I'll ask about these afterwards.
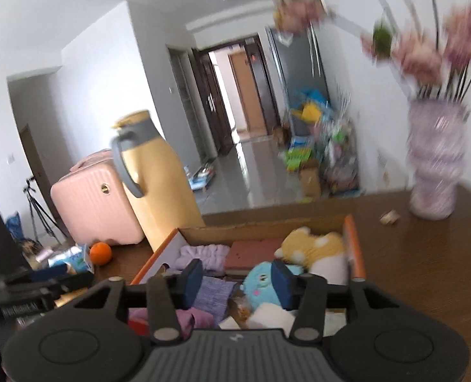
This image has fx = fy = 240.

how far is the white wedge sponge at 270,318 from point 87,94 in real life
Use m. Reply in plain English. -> From point 87,94 to the white wedge sponge at 270,318 it is 3.50 meters.
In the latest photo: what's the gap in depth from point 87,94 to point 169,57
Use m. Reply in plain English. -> Point 169,57 is farther from the camera than point 87,94 by 0.44 meters.
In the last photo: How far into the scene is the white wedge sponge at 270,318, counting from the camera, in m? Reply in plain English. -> The estimated depth of the white wedge sponge at 270,318 from the camera is 0.23 meters.
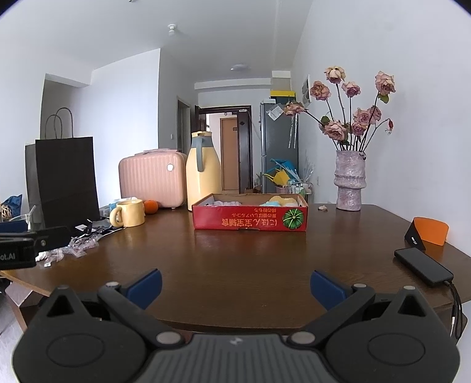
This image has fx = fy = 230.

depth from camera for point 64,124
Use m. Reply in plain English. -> By my estimate, point 64,124 is 3.13 meters from the camera.
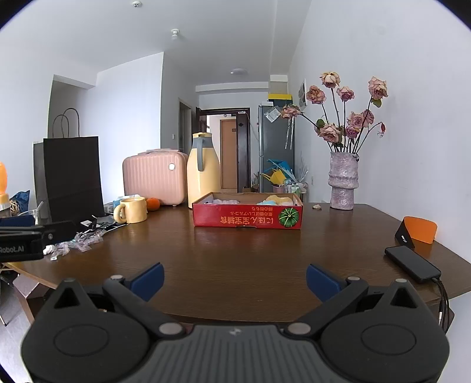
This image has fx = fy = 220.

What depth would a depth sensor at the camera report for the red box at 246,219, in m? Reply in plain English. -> From the viewpoint of this photo, the red box at 246,219 is 0.63 meters away.
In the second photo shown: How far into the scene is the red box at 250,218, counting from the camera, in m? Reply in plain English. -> The estimated depth of the red box at 250,218 from the camera is 0.62 meters.
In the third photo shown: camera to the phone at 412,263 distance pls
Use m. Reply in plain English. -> By my estimate, the phone at 412,263 is 0.34 meters from the camera.
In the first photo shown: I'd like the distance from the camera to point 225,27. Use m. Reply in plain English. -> Point 225,27 appears at a camera distance of 3.82 meters.
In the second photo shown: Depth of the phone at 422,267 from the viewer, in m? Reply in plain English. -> Along the camera's viewing axis, the phone at 422,267 is 0.31 meters out.
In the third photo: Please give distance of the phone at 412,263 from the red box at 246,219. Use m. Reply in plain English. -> Going straight from the phone at 412,263 to the red box at 246,219 covers 0.46 meters.
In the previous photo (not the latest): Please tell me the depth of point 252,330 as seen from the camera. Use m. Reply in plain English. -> In camera coordinates, point 252,330 has a depth of 0.25 meters.
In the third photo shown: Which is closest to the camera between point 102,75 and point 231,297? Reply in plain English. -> Of point 102,75 and point 231,297, the shallower in depth is point 231,297.
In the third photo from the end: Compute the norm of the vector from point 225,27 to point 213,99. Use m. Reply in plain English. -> As the crow flies, point 225,27 to point 213,99 is 1.54 meters.
